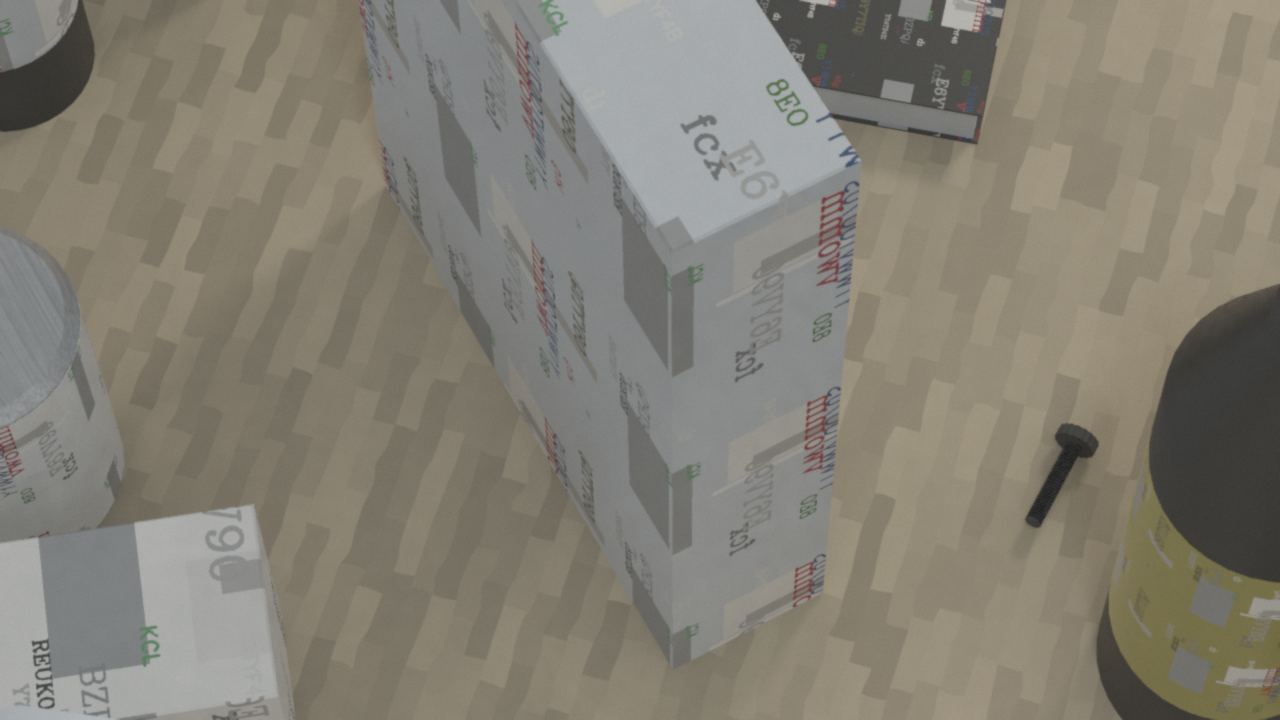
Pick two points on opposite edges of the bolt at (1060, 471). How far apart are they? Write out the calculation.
Physical size ≈ 3.7 cm
Edge pixels: (1033, 526), (1082, 428)
Apparent size = sqrt((1082 - 1033)^2 + (526 - 428)^2) = 110 px
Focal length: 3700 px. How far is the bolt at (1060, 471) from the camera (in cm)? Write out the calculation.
Distance = focal length * physical size / apparent size = 3700 * 3.7 / 110 = 124.5 cm
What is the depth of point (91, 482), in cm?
119.5
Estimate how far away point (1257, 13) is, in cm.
130.8
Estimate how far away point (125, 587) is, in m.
1.116
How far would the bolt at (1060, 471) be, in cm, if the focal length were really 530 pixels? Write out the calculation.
Distance = focal length * physical size / apparent size = 530 * 3.7 / 110 = 17.8 cm
